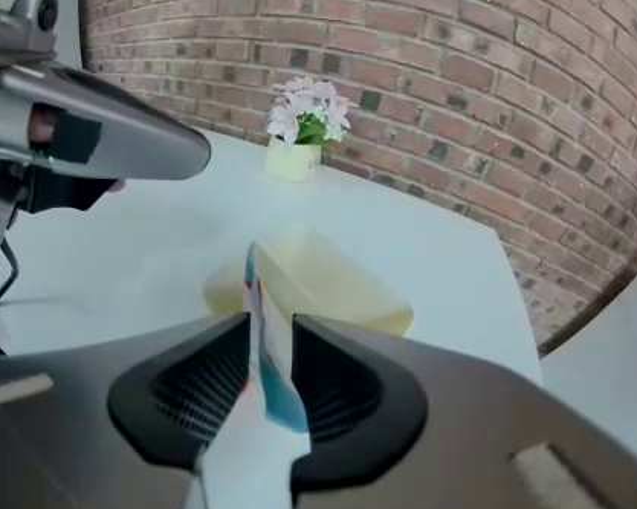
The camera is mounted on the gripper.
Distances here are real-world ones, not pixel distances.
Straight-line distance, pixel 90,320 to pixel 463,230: 24.7 in.
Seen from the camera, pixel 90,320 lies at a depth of 6.7 in.
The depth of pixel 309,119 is 13.4 in.
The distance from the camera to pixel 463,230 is 18.5 in.
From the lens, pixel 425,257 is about 14.8 in away.
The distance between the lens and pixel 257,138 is 21.7 in.
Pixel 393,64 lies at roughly 14.3 in from the camera.
